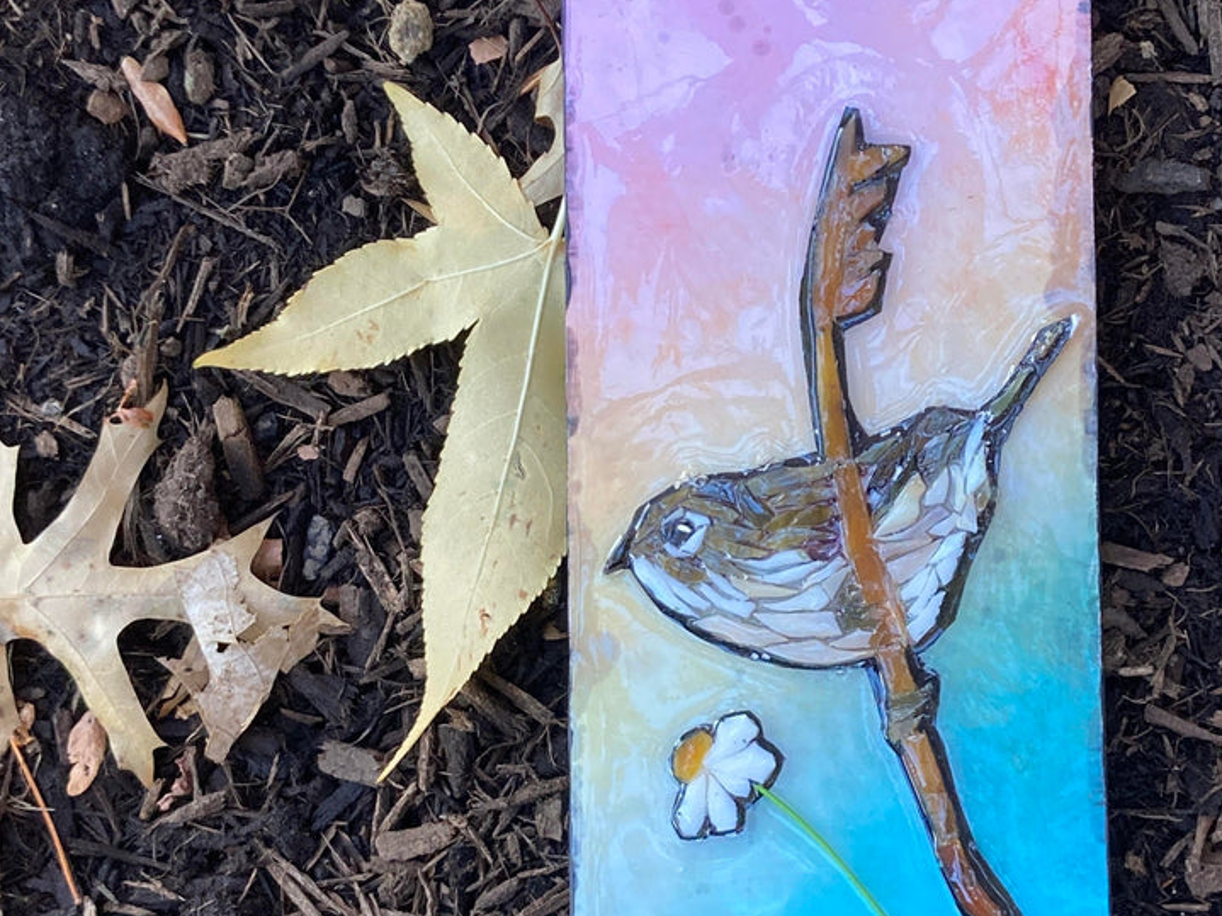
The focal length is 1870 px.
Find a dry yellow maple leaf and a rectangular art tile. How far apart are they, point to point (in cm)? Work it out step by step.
Dry yellow maple leaf: at (497, 378), depth ≈ 35.7 cm
Rectangular art tile: at (837, 619), depth ≈ 34.9 cm
Difference across the image ≈ 7.9 cm
Depth difference = 35.7 - 34.9 = 0.8 cm
Straight-line distance = √(difference across the image² + depth difference²) = √(7.9² + 0.8²) = 7.9 cm
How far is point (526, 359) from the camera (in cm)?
35.9
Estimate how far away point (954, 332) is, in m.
0.351
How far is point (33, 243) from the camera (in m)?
0.377
